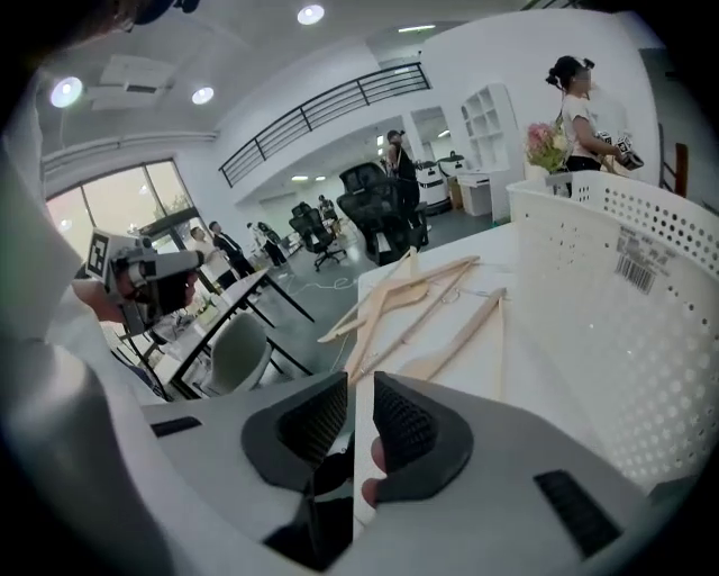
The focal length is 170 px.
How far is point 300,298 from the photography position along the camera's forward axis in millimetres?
2396

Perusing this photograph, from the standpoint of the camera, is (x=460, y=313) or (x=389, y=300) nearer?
(x=460, y=313)

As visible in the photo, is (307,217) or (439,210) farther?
(439,210)

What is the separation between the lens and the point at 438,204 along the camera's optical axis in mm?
3056

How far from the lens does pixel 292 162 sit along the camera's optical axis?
11.631 ft

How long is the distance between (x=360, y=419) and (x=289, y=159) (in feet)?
16.836

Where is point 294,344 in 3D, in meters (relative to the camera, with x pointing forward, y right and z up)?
(1.619, -0.669, -0.557)

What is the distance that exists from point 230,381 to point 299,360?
824 mm

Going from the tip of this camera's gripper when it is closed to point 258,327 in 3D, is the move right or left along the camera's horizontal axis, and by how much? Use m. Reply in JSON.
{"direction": "left", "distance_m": 0.538}

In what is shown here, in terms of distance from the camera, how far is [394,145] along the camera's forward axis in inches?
77.41

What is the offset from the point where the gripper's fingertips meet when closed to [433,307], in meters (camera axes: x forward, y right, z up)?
(0.232, 0.158, 0.016)

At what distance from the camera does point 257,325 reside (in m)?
0.820

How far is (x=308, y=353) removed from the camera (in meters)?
1.448

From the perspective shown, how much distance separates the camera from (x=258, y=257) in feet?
14.758

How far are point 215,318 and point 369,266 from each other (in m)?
1.910

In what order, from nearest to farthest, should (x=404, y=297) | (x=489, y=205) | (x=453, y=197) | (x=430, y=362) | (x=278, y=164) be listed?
(x=430, y=362)
(x=404, y=297)
(x=489, y=205)
(x=453, y=197)
(x=278, y=164)

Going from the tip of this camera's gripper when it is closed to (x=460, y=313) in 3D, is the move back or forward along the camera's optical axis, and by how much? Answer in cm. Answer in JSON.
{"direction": "forward", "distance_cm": 19.5}

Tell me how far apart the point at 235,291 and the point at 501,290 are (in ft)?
5.453

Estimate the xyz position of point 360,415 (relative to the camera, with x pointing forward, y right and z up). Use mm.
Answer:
(228, -1, -194)

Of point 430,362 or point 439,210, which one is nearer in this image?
point 430,362

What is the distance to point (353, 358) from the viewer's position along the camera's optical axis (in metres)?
0.304

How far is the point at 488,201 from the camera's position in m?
2.183

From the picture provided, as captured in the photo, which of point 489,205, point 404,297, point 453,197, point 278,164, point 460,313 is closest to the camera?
point 460,313

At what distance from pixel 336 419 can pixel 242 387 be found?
2.960 ft

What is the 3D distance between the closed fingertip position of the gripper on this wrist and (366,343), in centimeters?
23.0

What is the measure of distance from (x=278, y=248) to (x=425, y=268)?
14.898 feet

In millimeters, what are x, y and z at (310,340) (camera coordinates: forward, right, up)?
(1588, -490, -491)
